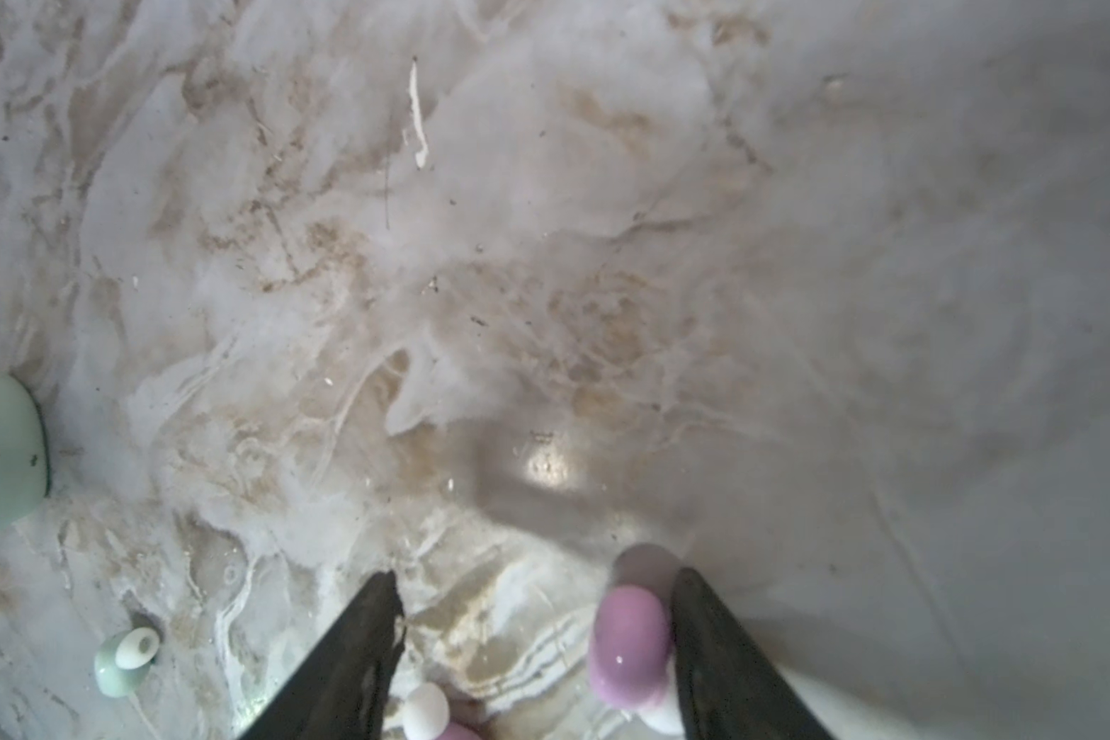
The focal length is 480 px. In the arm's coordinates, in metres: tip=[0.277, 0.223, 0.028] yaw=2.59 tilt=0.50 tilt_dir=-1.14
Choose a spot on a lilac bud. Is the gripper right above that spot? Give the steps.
Lilac bud: pixel (627, 644)
Spot straight below the gripper: (553, 555)
Offset right in the image ≈ 0.019 m
Offset up in the image ≈ -0.005 m
Image right, in the arm's axes = (cos(yaw), sin(yaw)) = (cos(2.59), sin(2.59)) = (-0.852, 0.524)
Image up, in the arm's axes = (-sin(yaw), cos(yaw)) = (-0.524, -0.852)
Move = offset right × image right + offset up × image up = 0.019 × (-0.852, 0.524) + (-0.005) × (-0.524, -0.852) = (-0.014, 0.014) m
Goal = tip + move = (0.277, 0.223) + (-0.014, 0.014) = (0.263, 0.237) m
Distance to move = √((-0.014)² + 0.014²) = 0.01980 m
Lined up (within 0.02 m)? 0.01980 < 0.02, so yes
